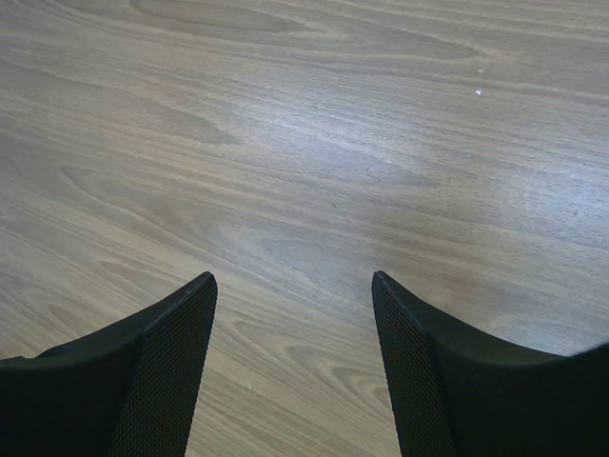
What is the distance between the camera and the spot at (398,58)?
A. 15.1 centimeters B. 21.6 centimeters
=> B. 21.6 centimeters
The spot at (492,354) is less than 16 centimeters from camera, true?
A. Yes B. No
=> A. Yes
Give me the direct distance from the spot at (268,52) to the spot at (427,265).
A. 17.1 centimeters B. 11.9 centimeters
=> A. 17.1 centimeters
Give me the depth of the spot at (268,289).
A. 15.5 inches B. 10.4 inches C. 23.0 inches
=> B. 10.4 inches
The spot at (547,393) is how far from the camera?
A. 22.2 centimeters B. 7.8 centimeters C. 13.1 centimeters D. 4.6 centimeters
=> D. 4.6 centimeters
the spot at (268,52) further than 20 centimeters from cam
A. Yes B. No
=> A. Yes
